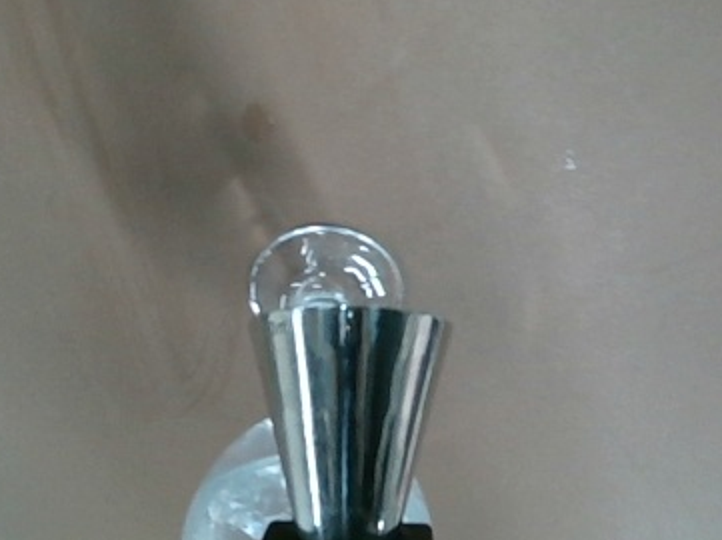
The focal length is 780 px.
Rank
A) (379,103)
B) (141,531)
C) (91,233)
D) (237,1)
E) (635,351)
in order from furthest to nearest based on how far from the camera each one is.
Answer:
1. (141,531)
2. (635,351)
3. (91,233)
4. (379,103)
5. (237,1)

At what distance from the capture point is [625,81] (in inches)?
11.83

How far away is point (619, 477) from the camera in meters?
0.42

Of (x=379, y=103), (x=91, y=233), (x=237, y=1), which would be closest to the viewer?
(x=237, y=1)

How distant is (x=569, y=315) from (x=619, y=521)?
0.522 feet

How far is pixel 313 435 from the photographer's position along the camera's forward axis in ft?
0.47

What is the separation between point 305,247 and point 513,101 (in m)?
0.11

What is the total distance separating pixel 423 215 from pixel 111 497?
9.56 inches

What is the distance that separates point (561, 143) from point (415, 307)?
0.10 metres

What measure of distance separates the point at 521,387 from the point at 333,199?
0.14m

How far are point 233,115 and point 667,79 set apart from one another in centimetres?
17.0

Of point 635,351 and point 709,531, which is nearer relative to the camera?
point 635,351

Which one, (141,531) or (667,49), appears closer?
(667,49)

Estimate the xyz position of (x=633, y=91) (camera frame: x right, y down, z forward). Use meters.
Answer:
(0.107, -0.070, 0.302)

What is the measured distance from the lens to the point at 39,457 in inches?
16.26

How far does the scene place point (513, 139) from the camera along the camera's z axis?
1.029ft

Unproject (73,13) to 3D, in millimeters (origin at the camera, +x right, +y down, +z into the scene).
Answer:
(-104, -93, 289)

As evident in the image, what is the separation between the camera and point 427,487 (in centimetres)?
42.5

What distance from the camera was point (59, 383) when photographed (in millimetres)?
384

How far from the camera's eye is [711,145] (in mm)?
315

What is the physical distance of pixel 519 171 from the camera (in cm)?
32.2

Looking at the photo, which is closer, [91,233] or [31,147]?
[31,147]

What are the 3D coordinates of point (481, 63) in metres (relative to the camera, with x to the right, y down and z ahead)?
(0.046, -0.079, 0.298)
